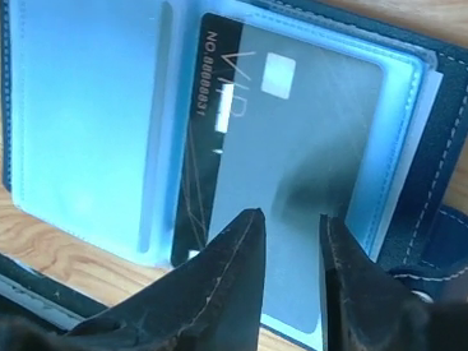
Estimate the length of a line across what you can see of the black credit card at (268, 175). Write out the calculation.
True span ~ 5.3 cm
Edge pixels: (183, 152), (351, 198)
Span in the image = sqrt((351 - 183)**2 + (198 - 152)**2) = 174 px
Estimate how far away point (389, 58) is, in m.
0.133
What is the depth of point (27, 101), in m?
0.182
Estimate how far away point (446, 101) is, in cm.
13.6
